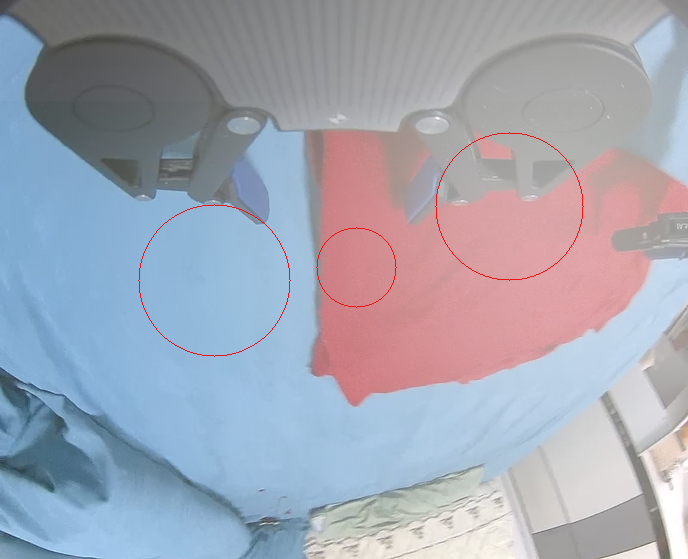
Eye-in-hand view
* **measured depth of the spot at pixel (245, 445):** 0.390m
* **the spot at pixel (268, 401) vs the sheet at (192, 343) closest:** the sheet at (192, 343)
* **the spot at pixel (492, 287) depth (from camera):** 0.215m
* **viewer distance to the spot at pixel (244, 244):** 0.180m
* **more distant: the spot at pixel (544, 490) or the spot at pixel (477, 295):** the spot at pixel (544, 490)
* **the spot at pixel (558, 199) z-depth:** 0.170m
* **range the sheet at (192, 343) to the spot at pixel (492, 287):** 0.230m
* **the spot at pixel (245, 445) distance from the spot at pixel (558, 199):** 0.448m
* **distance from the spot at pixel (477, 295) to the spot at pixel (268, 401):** 0.228m
